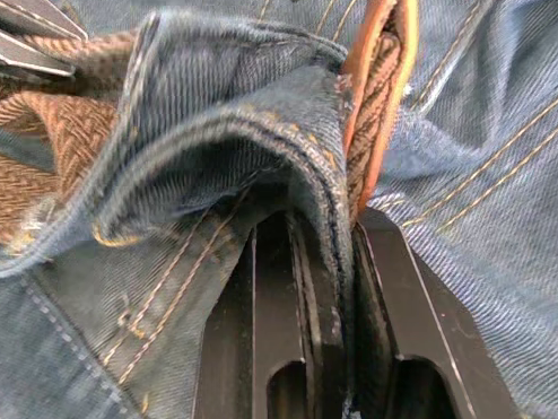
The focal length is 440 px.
> Looking at this photo, is the spot at [517, 281] or the spot at [35, 300] farther from where the picture was taken?
spot at [35, 300]
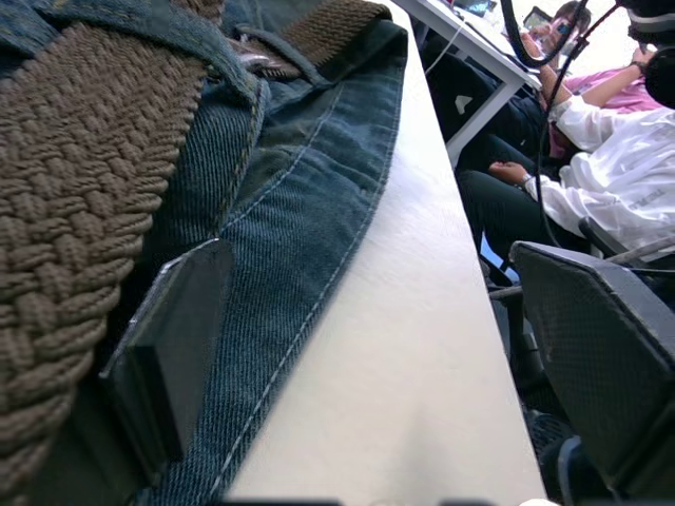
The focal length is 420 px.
> Looking at this photo, is the spot at [509, 387] or the spot at [313, 109] farther from where the picture was taken?
spot at [313, 109]
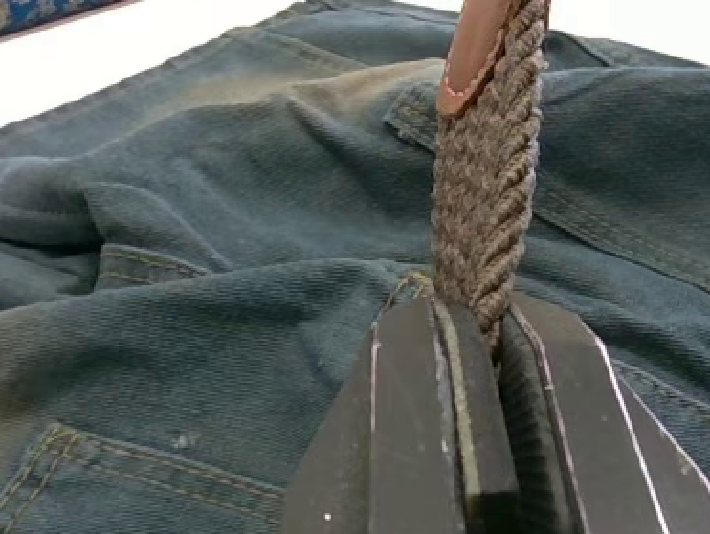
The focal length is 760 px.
> Looking at this photo, is the spot at [575, 64] or the spot at [578, 73] farther from where the picture was taken?
spot at [575, 64]
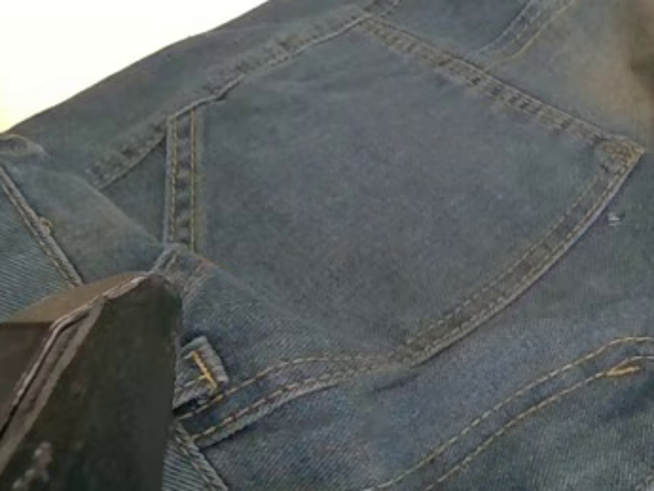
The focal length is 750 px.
> Looking at this photo, is the spot at [605, 385] or the spot at [552, 84] farther from where the picture was taken?
spot at [552, 84]
